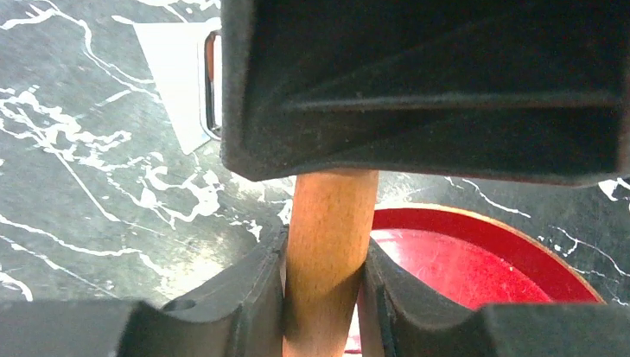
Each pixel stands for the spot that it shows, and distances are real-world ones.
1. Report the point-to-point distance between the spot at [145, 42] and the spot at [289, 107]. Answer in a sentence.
I get 19.2 centimeters.
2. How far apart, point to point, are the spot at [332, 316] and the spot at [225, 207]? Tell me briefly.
Somewhere around 11.1 centimeters.
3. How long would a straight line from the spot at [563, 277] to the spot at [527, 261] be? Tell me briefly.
Roughly 2.2 centimeters in a straight line.
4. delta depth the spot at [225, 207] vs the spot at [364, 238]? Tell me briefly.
About 9.8 centimeters.
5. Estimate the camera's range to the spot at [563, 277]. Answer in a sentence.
It's 21.0 centimeters away.
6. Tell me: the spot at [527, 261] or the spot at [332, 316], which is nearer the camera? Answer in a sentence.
That's the spot at [332, 316].
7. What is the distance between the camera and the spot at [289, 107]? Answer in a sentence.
It's 6.7 centimeters away.
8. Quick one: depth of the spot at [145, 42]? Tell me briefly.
Estimated at 22.1 centimeters.
